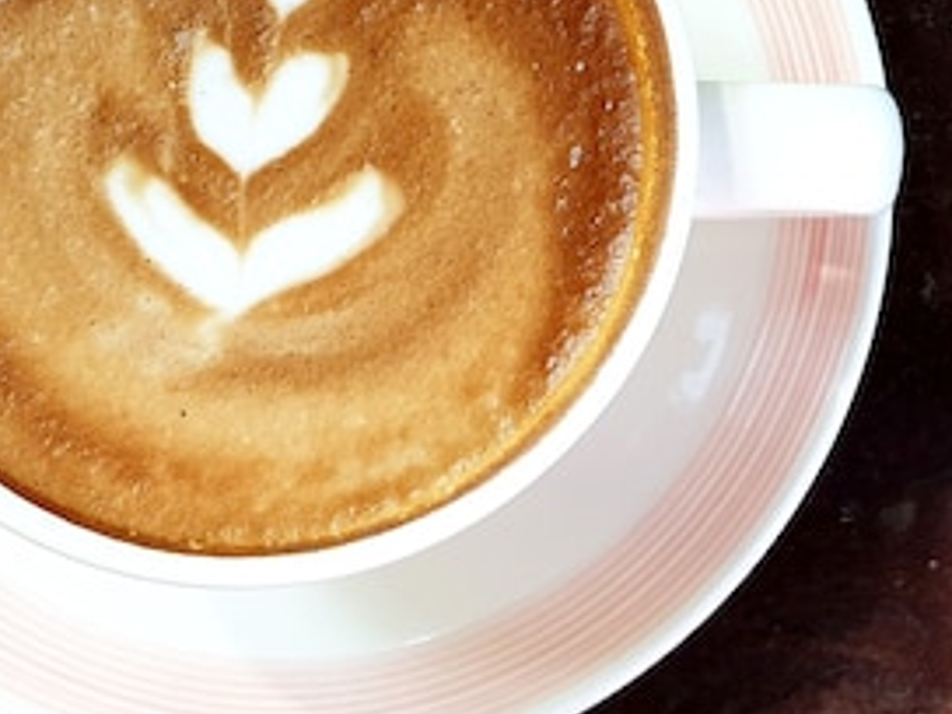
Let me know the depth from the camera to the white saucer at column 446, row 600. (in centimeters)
41.3 centimeters.
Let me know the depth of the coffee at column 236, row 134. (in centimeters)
37.8 centimeters.
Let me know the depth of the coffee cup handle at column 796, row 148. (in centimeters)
37.7 centimeters.
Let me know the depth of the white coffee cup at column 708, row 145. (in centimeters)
37.9 centimeters.
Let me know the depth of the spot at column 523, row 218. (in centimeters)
38.3 centimeters.
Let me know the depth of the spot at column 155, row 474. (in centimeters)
37.7 centimeters.
